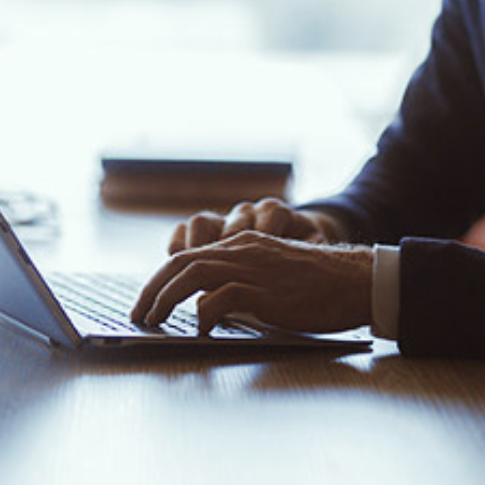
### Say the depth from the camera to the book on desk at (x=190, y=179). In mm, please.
1813 mm

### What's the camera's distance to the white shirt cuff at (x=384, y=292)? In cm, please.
126 cm

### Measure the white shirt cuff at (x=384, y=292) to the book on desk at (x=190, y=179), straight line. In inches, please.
23 in

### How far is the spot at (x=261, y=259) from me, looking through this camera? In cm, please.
127 cm

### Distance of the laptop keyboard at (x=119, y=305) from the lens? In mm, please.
1316 mm

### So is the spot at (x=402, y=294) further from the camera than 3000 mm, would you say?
no

